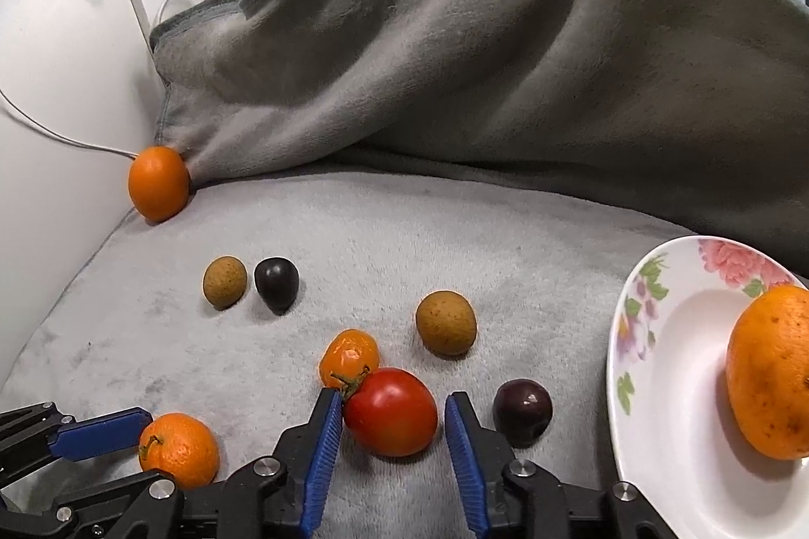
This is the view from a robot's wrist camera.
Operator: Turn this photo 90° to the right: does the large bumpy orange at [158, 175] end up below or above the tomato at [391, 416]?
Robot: Above
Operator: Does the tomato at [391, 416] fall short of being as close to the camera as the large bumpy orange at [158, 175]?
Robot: No
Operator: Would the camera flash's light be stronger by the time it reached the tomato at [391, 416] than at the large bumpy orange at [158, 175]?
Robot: Yes
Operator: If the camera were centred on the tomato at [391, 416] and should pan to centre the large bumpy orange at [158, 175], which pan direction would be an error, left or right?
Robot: Right
